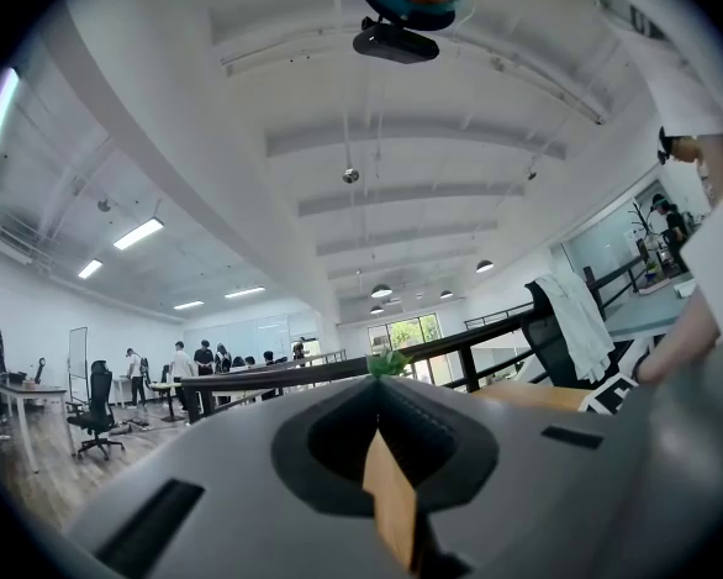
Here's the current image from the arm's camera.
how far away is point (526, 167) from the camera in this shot 260.9 centimetres
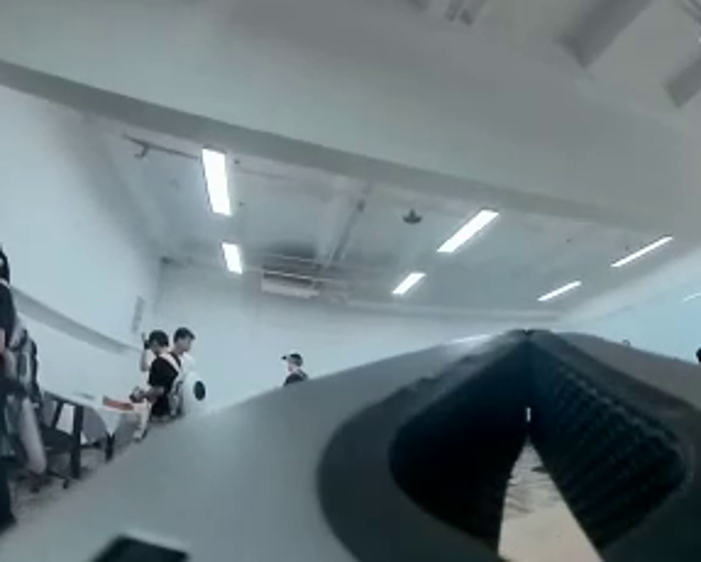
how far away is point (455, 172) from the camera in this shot 173.4 centimetres
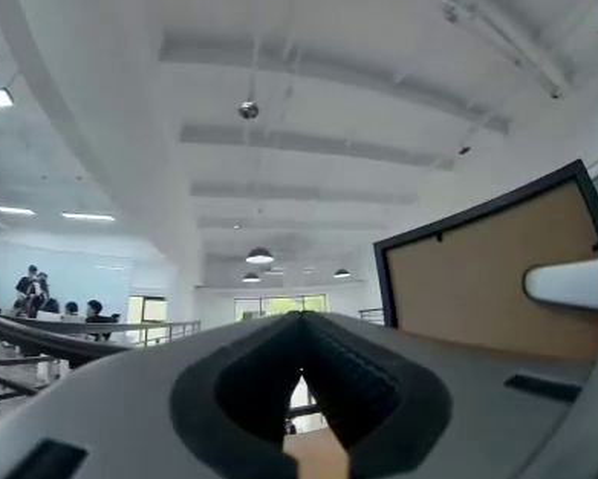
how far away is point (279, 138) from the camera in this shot 326.9 centimetres
